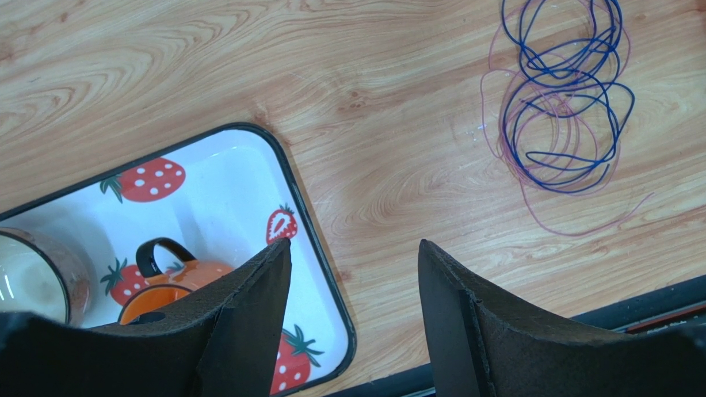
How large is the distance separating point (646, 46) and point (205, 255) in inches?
18.45

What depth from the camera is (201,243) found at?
0.37 meters

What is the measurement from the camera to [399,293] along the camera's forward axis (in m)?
0.38

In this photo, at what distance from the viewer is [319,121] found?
14.19 inches

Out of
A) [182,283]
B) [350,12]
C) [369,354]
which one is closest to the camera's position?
[182,283]

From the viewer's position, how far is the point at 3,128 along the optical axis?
36.6cm

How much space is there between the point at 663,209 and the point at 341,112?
331 millimetres

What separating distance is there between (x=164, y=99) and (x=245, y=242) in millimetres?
159

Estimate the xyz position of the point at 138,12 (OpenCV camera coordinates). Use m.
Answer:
(-0.203, -0.176, 0.353)

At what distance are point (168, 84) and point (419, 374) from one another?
1.262 ft

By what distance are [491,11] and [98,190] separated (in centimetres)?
41.3

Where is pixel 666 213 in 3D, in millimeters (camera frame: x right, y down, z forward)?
(309, 14, 362)

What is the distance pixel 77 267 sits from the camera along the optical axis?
337 mm

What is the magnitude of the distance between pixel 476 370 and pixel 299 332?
32.7 cm

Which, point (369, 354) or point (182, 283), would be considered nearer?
point (182, 283)

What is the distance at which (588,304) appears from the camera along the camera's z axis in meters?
0.37

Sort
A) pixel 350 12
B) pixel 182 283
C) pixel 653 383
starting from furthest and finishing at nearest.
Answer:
pixel 350 12, pixel 182 283, pixel 653 383

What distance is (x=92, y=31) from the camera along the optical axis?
0.36 m

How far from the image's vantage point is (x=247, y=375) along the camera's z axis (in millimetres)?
89

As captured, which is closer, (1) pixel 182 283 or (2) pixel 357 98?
(1) pixel 182 283

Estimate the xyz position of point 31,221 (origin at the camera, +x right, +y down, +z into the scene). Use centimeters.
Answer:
(-31.7, 2.2, 36.6)

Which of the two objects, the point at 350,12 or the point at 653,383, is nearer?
the point at 653,383

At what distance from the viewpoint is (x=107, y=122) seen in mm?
364
